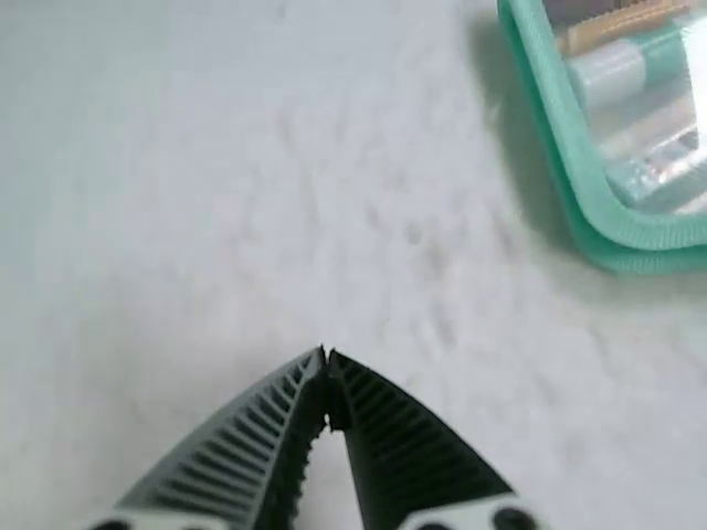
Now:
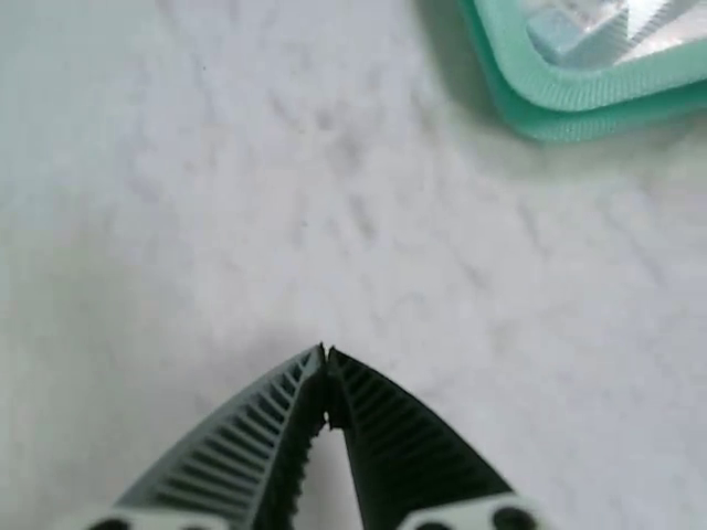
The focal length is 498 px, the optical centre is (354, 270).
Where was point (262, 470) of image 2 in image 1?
on the gripper
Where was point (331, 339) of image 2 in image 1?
hidden
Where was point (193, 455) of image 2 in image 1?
on the gripper
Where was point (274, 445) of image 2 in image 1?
on the gripper
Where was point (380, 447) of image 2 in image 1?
on the gripper
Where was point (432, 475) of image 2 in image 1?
on the gripper
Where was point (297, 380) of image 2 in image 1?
on the gripper
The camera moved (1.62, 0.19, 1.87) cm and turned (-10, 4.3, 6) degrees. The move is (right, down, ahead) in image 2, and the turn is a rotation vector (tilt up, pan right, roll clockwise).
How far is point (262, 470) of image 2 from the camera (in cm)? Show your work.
Same point in image 1: it moves with the camera, so can't triangulate
Estimated depth ≈ 9.1 cm
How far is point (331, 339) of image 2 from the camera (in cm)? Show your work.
Same point in image 1: hidden, so can't triangulate
Estimated depth ≈ 16.4 cm
